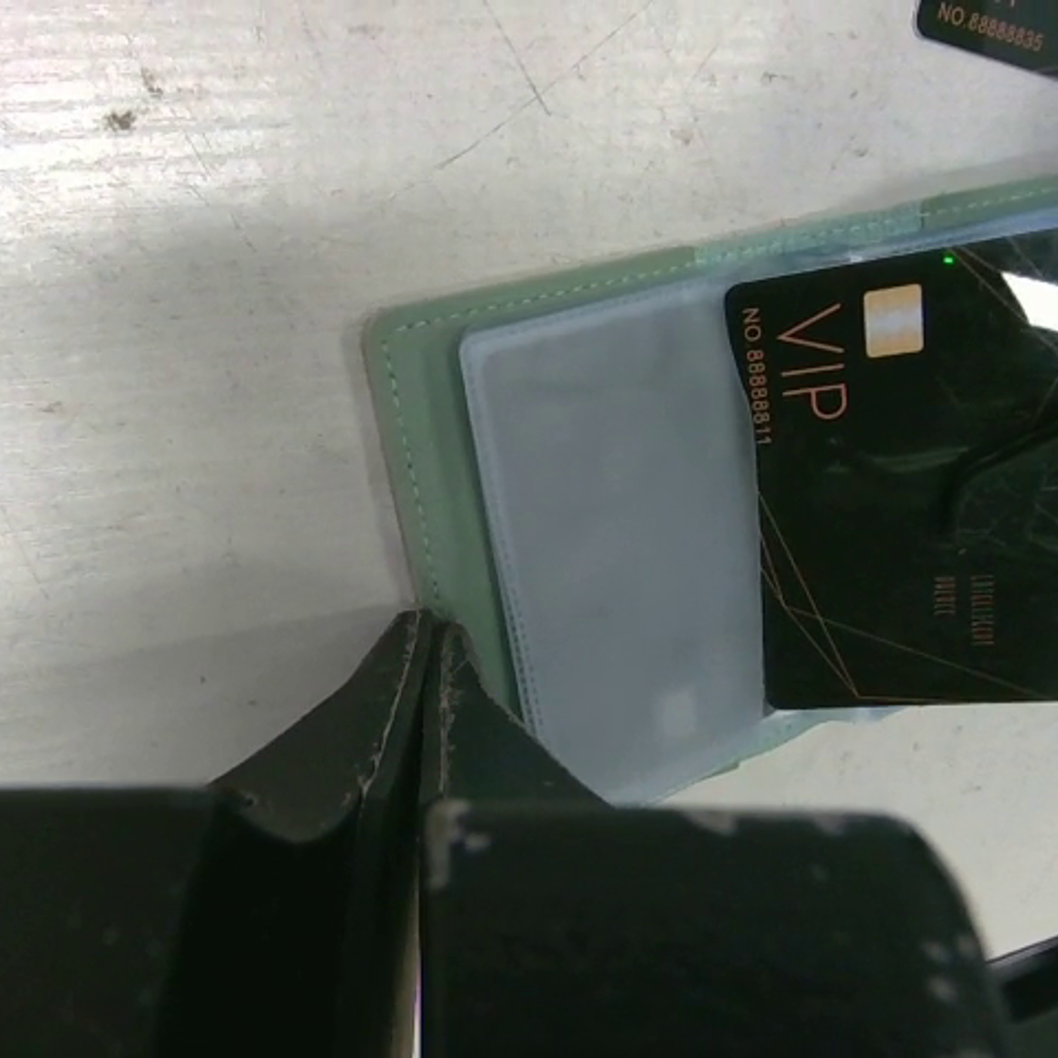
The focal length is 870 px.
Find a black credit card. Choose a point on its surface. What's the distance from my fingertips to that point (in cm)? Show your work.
Where the fingertips would meet: at (431, 638), depth ≈ 14.9 cm
Black credit card: at (889, 369), depth ≈ 14.2 cm
Forward = object depth - fingertip depth = 14.2 - 14.9 = -0.7 cm
Right of the fingertips ≈ 7.6 cm
Down from the fingertips ≈ -4.5 cm
Distance = √(forward² + right² + down²) = √((-0.7)² + 7.6² + (-4.5)²) = 8.9 cm
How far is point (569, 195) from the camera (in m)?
0.138
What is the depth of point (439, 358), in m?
0.138
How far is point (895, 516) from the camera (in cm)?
15.0
